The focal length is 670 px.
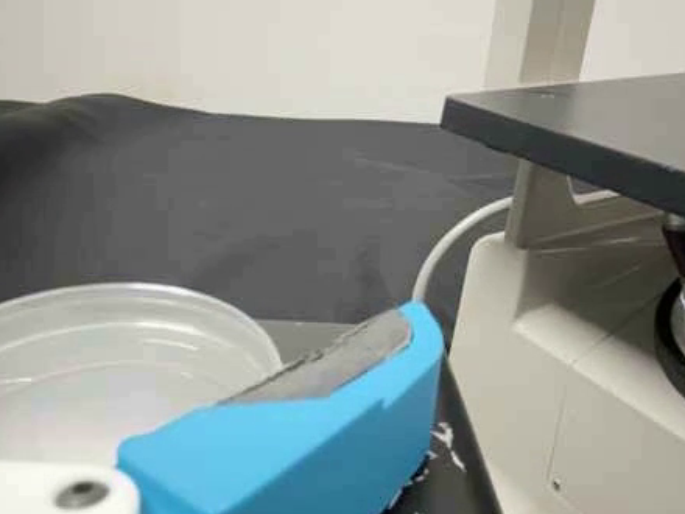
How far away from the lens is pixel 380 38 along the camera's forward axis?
1.094 meters

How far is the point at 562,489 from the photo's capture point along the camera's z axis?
29.7cm

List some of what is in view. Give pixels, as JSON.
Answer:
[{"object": "petri dish", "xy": [52, 365]}]

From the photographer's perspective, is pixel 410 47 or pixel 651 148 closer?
pixel 651 148

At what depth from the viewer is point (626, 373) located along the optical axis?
27.0cm

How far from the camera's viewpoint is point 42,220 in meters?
0.645

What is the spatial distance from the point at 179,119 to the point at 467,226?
0.707 m

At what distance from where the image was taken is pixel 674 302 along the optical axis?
26.6cm

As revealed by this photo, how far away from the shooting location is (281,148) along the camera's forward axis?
0.899 metres

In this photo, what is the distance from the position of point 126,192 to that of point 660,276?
564mm

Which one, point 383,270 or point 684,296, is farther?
point 383,270

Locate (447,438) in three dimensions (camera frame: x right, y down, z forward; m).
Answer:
(0.027, 0.047, 0.178)

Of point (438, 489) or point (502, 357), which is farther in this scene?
point (502, 357)

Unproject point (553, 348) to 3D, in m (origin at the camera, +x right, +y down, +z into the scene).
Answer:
(0.089, 0.039, 0.290)

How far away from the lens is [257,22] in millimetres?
1094

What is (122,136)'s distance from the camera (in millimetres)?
913

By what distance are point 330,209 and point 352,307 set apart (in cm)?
21.1

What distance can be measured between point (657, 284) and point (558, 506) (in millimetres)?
109
